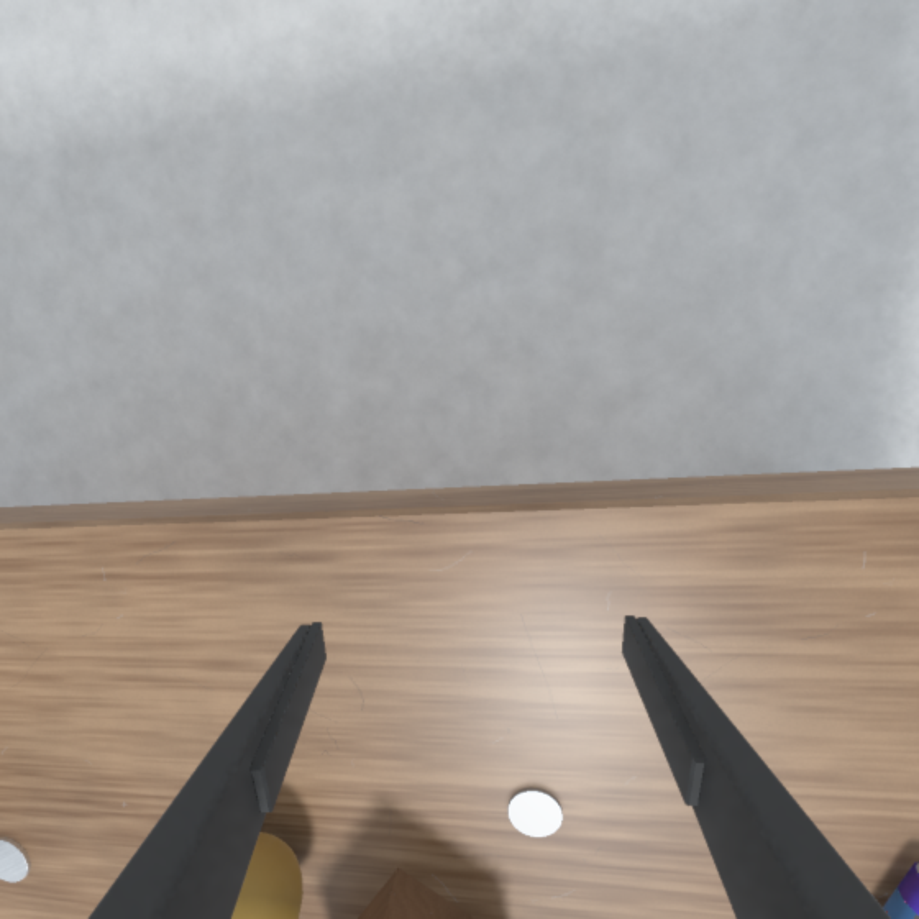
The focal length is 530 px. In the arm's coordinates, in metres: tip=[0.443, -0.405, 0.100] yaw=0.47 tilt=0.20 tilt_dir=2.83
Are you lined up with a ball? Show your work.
Ball: pixel (271, 883)
Spot straight below the gripper: (490, 562)
Gap right in the image ≈ -0.078 m
Gap up in the image ≈ -0.115 m
Image right, in the arm's axes = (cos(yaw), sin(yaw)) = (cos(0.47), sin(0.47)) = (0.892, 0.453)
Image up, in the arm's axes = (-sin(yaw), cos(yaw)) = (-0.453, 0.892)
Move = gap right × image right + gap up × image up = -0.078 × (0.892, 0.453) + (-0.115) × (-0.453, 0.892) = (-0.017, -0.138) m
New position = tip + move = (0.443, -0.405) + (-0.017, -0.138) = (0.426, -0.543) m
Length of the move = √((-0.017)² + (-0.138)²) = 0.139 m
Lined up (within 0.02 m)? 0.139 ≥ 0.02, so no
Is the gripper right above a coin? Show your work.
Coin: pixel (535, 811)
Spot straight below the gripper: (490, 562)
Gap right in the image ≈ 0.015 m
Gap up in the image ≈ -0.096 m
Image right, in the arm's axes = (cos(yaw), sin(yaw)) = (cos(0.47), sin(0.47)) = (0.892, 0.453)
Image up, in the arm's axes = (-sin(yaw), cos(yaw)) = (-0.453, 0.892)
Move = gap right × image right + gap up × image up = 0.015 × (0.892, 0.453) + (-0.096) × (-0.453, 0.892) = (0.057, -0.079) m
New position = tip + move = (0.443, -0.405) + (0.057, -0.079) = (0.500, -0.484) m
Length of the move = √(0.057² + (-0.079)²) = 0.097 m
Lined up (within 0.02 m)? 0.097 ≥ 0.02, so no
